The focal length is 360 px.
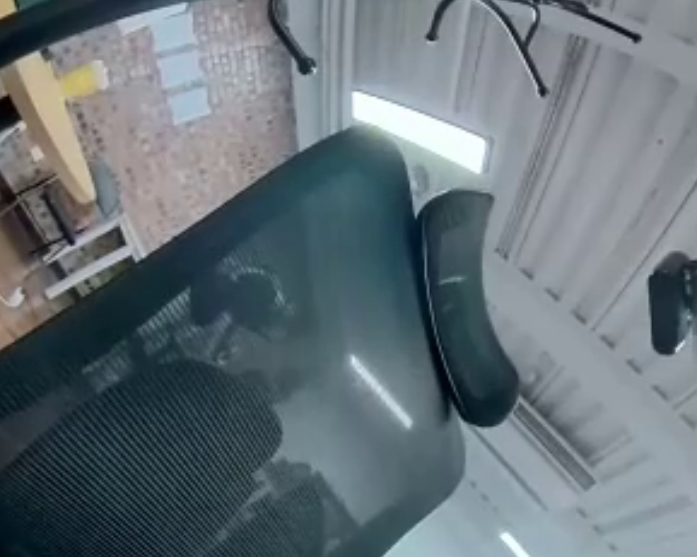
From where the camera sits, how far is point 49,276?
2388 millimetres

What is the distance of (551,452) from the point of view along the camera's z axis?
2243mm

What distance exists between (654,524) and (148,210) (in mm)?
4672

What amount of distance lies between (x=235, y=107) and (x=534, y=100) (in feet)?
6.886

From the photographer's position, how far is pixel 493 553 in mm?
2896

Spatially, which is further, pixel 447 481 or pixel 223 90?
pixel 223 90

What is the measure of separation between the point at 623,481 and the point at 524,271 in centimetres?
178.6

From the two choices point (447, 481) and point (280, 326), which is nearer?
point (280, 326)

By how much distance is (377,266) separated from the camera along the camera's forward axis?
377mm

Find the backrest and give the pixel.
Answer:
(172, 471)

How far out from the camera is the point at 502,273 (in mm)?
2539

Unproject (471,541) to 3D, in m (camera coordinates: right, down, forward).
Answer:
(1.330, 2.740, 3.046)

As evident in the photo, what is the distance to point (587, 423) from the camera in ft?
7.333

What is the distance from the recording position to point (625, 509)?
201.0 cm

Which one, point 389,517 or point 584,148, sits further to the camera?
point 584,148

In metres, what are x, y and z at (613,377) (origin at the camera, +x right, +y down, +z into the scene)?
(1.659, 0.522, 1.892)

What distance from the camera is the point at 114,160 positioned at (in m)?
2.514

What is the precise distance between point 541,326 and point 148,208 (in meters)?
3.039
